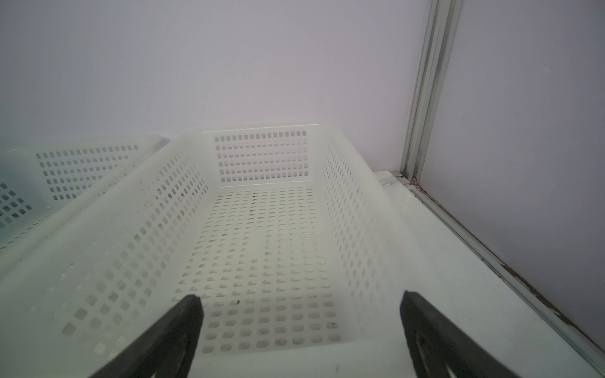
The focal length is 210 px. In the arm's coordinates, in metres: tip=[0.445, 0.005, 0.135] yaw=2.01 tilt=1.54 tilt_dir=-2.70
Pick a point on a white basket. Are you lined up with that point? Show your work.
White basket: at (255, 219)
Going straight down, the gripper lands: below the picture
Offset right in the picture ≈ -0.068 m
Offset up in the picture ≈ 0.199 m
Picture right, in the arm's axes = (cos(yaw), sin(yaw)) = (cos(2.01), sin(2.01)) = (-0.425, 0.905)
Picture up, in the arm's axes = (-sin(yaw), cos(yaw)) = (-0.905, -0.425)
Move = offset right × picture right + offset up × picture up = -0.068 × (-0.425, 0.905) + 0.199 × (-0.905, -0.425) = (-0.151, -0.146) m
New position = tip + move = (0.445, 0.005) + (-0.151, -0.146) = (0.294, -0.141) m
Length of the move = √((-0.151)² + (-0.146)²) = 0.210 m
Lined up (within 0.02 m)? 0.210 ≥ 0.02, so no
